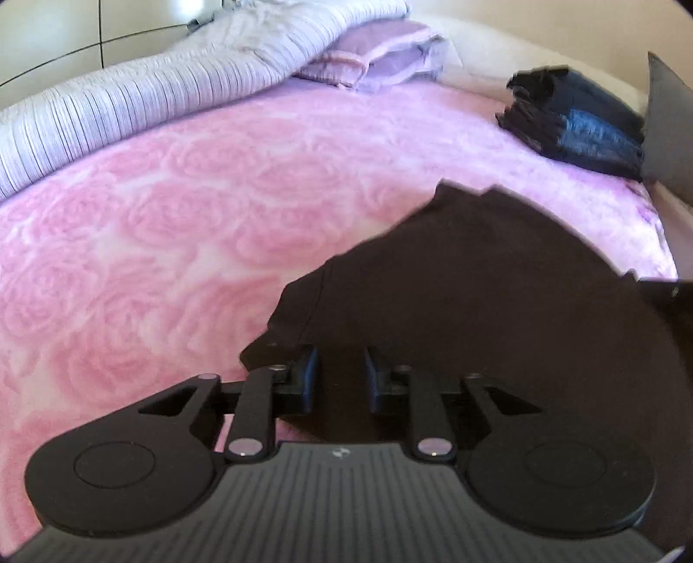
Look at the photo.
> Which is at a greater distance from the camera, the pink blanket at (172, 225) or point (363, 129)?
Of the pair the pink blanket at (172, 225) and point (363, 129), the one farther out is point (363, 129).
